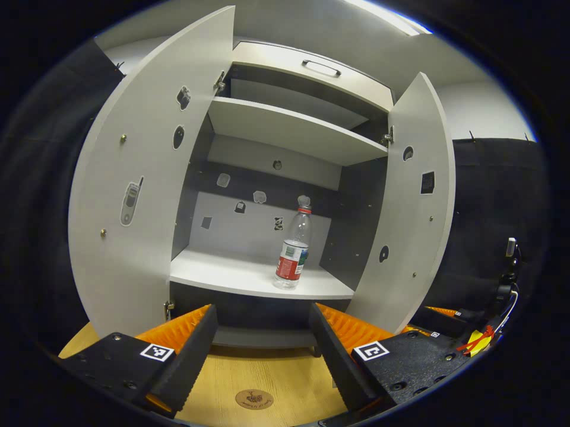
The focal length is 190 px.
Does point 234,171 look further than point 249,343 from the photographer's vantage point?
Yes

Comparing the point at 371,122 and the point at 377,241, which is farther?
the point at 371,122

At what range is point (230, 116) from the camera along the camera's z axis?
1.434ft

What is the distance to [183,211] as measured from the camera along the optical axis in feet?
1.465

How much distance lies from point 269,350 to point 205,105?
2.635 feet

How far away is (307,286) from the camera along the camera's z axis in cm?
46.5

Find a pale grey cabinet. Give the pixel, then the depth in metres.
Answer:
[295, 127], 0.465 metres

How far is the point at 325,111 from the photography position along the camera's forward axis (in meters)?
0.577

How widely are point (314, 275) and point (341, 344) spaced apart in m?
0.525

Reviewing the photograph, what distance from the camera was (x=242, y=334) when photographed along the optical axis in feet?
1.369

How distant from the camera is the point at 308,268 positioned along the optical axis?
0.645 metres

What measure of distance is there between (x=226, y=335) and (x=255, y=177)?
1.898 ft

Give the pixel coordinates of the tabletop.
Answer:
[266,379]

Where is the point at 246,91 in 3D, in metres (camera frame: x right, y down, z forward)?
(-0.119, -0.480, 0.518)

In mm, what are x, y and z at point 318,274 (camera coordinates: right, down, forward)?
(115, 228, 597)

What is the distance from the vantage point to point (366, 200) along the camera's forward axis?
0.544 meters

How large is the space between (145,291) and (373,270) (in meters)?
0.474

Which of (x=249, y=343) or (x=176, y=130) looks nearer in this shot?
(x=176, y=130)

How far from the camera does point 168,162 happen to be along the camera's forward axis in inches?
9.27
